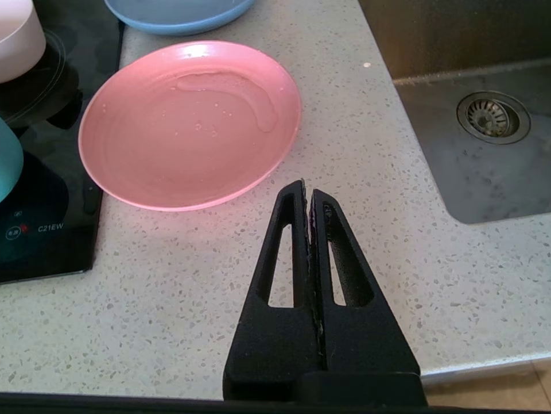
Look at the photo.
Give me the depth of the spot at pixel (221, 351). Tell me briefly. I'd estimate 25.8cm.
which one closer to camera, the spot at pixel (262, 29) or the pink plate seen at (189, 123)? Tell me briefly. The pink plate seen at (189, 123), by the look of it.
What's the camera depth reading for the spot at pixel (200, 286)? Tell me briefly. Maybe 28.2cm.
I want to know how far the spot at pixel (410, 252) is from the camera. Tell me briefly. Approximately 28.2cm.
